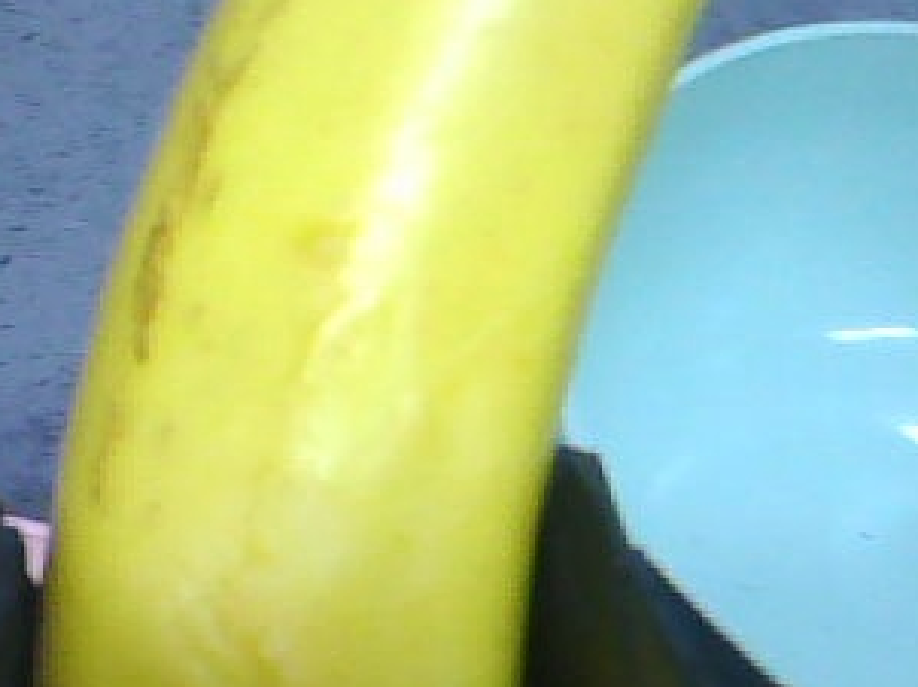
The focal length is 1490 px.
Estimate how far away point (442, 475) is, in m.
0.10
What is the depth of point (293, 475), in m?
0.10
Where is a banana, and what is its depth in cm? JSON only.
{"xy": [311, 442], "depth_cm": 10.0}
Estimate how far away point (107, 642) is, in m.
0.10
